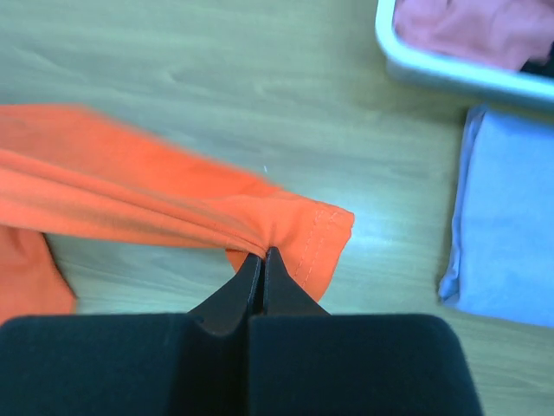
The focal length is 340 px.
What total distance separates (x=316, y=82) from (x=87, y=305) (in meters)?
0.357

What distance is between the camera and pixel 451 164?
0.381 meters

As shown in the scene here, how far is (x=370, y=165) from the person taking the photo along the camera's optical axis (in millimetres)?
382

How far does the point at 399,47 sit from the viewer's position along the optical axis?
285 millimetres

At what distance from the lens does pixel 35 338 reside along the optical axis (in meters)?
0.033

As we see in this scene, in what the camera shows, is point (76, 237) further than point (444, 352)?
Yes

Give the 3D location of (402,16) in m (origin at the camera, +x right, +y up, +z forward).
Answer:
(0.110, 0.172, 0.301)

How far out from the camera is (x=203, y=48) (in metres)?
0.396

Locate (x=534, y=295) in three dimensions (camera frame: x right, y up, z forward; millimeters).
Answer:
(257, -87, 338)

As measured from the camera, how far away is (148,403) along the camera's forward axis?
2.9 cm

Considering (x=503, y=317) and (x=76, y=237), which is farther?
(x=76, y=237)

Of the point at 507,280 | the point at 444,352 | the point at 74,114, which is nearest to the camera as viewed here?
the point at 444,352

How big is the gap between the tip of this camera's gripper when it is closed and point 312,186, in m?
0.240

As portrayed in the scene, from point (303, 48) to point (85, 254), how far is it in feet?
1.119

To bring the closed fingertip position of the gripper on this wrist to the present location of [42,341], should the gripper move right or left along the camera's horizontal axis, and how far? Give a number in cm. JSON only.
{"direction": "left", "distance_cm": 1.7}

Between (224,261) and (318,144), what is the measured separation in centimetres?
16.7

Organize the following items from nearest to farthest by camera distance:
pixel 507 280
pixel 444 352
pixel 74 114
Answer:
pixel 444 352
pixel 507 280
pixel 74 114

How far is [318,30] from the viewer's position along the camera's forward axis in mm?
397

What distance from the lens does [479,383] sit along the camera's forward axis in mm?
359

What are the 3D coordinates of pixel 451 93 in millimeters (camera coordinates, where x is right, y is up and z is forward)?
(190, 129, 372)

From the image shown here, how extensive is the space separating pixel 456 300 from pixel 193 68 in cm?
38.3

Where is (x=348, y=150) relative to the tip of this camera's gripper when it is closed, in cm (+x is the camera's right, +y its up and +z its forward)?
(8.4, 8.7, 23.4)

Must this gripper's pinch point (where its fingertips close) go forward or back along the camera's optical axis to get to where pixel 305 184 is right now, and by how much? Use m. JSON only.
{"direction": "forward", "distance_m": 0.232}

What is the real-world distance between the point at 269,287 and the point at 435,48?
1.021 ft

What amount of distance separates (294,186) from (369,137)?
102mm

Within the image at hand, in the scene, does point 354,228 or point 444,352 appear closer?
point 444,352

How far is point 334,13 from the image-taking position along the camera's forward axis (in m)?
0.399
